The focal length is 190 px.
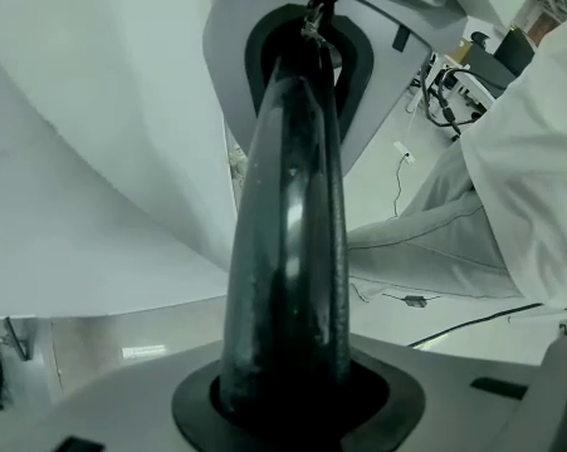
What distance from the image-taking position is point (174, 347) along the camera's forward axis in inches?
31.20

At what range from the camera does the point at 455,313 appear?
3.253ft

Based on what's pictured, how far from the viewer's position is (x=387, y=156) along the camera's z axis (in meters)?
1.422

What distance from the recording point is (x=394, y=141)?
151.6 centimetres

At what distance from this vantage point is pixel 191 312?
87.3cm

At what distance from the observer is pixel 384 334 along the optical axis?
91.5 cm

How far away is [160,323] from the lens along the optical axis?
0.829 metres

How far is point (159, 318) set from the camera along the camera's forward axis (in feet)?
2.749

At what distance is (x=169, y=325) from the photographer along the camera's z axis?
2.724 ft
